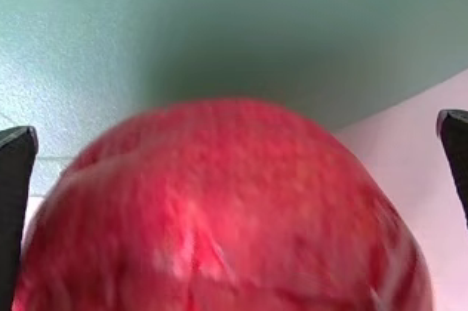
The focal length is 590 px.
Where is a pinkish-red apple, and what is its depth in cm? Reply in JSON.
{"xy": [218, 283], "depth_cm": 7.4}
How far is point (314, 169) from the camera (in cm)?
7.9
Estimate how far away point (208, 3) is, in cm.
13.2
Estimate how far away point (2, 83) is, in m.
0.133
